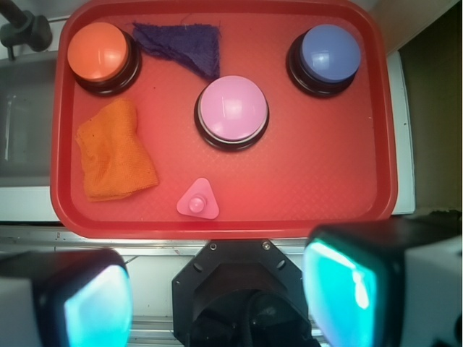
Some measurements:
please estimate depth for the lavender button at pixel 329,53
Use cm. 26.0 cm
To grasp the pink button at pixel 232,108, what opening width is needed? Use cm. 7.7 cm
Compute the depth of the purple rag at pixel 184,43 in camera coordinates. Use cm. 27.5 cm
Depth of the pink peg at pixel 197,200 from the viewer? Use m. 0.268 m
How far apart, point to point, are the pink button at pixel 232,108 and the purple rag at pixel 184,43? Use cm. 10.3 cm
